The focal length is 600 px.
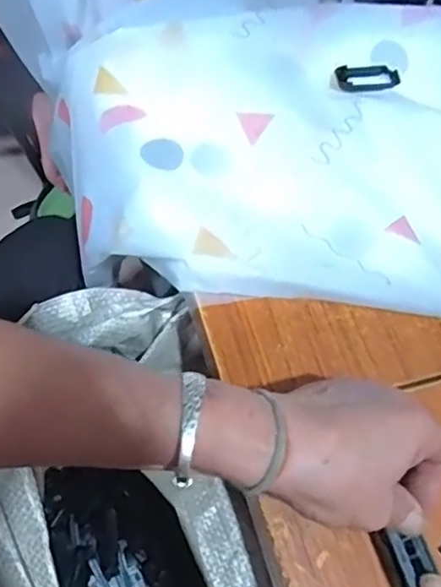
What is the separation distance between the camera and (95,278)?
50.9 centimetres

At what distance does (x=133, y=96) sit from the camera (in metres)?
0.47

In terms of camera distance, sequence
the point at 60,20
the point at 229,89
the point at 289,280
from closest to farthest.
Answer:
the point at 289,280
the point at 229,89
the point at 60,20

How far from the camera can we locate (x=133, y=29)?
484 mm

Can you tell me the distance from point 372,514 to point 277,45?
341 millimetres

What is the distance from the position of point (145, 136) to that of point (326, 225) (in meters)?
0.15

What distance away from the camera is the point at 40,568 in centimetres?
40.8

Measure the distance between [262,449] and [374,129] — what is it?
0.28 m

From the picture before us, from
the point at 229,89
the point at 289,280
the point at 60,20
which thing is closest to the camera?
the point at 289,280

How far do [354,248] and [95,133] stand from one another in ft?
0.69

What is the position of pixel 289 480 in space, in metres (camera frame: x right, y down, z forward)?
(0.031, 0.086, 0.276)

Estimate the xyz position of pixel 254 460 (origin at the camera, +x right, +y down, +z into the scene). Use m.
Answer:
(0.015, 0.075, 0.268)

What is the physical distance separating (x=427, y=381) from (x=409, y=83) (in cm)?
24.1

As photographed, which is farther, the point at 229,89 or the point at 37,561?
the point at 229,89

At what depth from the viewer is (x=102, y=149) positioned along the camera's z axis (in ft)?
1.49

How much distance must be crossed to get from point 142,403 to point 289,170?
23.0 cm

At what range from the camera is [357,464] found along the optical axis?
0.925ft

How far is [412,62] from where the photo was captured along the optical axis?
499 mm

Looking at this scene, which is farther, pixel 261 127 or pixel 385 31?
pixel 385 31

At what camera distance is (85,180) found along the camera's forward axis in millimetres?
472

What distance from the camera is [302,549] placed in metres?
0.35

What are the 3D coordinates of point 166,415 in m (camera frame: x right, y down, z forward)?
(-0.024, 0.054, 0.266)

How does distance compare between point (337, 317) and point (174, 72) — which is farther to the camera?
point (174, 72)
